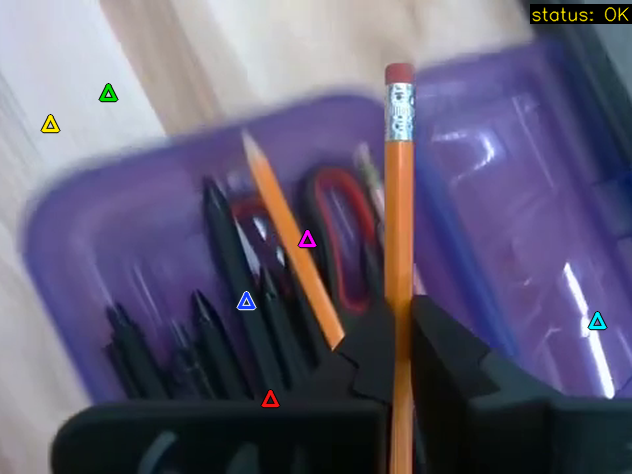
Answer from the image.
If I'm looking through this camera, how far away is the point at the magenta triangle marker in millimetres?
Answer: 183 millimeters
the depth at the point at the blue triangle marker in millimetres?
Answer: 169 millimeters
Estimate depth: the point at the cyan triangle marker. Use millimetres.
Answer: 233 millimeters
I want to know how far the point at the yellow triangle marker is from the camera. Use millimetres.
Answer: 174 millimeters
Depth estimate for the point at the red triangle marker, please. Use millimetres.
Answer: 162 millimeters
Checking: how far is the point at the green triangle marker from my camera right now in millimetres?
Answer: 182 millimeters
